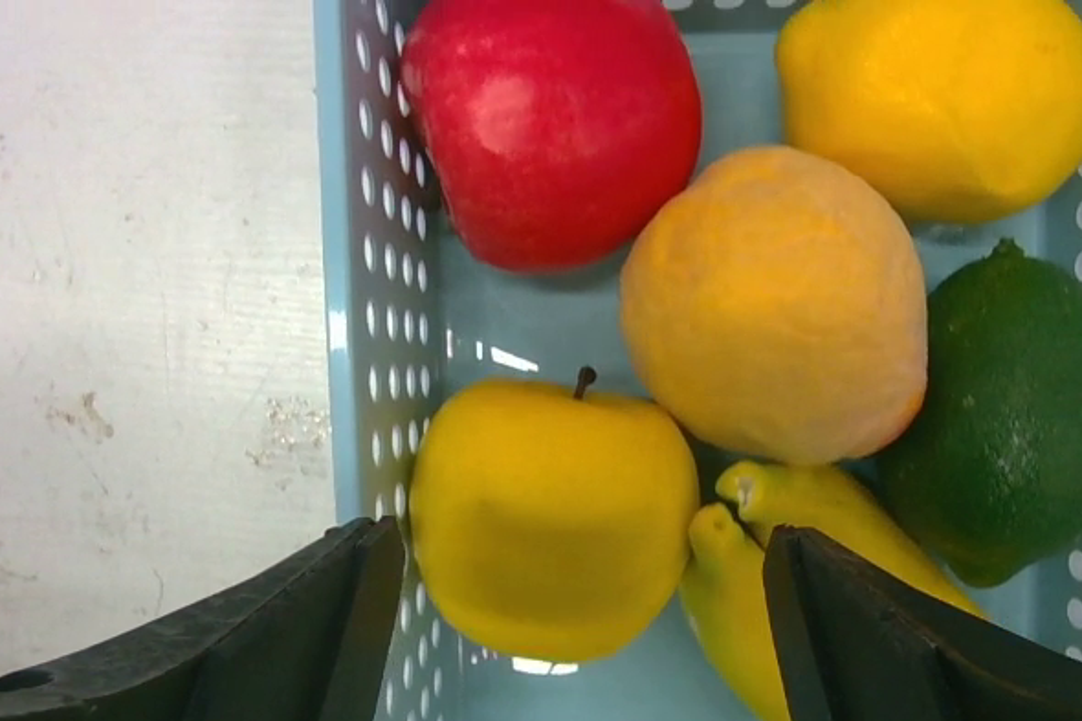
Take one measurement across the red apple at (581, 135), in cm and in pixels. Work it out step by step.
Actual span ≈ 6.7 cm
Opposite edges: (422, 135), (701, 135)
Span in the image = 701 - 422 = 279 px
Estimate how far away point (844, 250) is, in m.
0.175
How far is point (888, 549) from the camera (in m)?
0.218
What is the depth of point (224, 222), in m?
0.247
